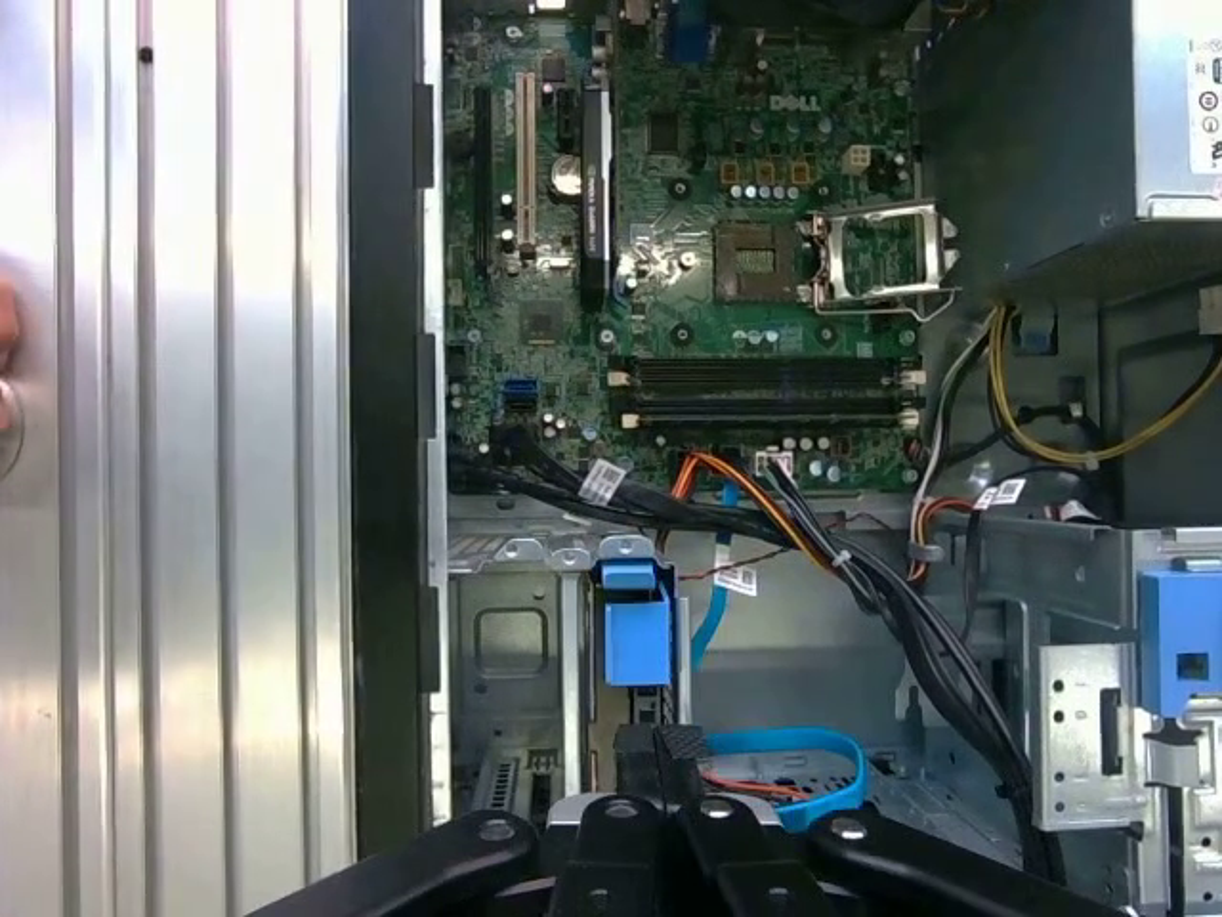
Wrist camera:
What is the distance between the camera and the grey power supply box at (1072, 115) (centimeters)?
approx. 28.5 centimeters
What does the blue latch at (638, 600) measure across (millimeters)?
approx. 21 millimeters
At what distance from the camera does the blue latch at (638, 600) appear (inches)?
approx. 9.7 inches
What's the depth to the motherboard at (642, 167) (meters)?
approx. 0.387 meters
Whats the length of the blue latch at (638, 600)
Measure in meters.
approx. 0.041 meters
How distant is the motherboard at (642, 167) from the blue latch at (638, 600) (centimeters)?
approx. 24.3 centimeters
